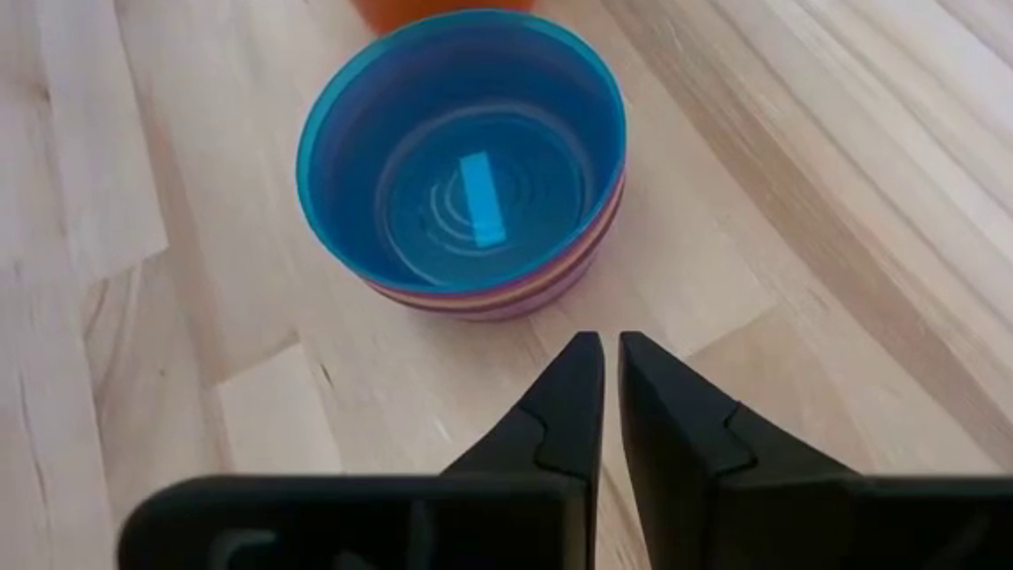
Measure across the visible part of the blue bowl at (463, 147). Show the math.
Real size: about 11.8 cm
Opposite edges: (297, 182), (624, 127)
Size in the image = sqrt((624 - 297)^2 + (182 - 127)^2) = 332 px
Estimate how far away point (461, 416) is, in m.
0.23
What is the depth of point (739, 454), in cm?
6.3
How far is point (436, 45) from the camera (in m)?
0.23
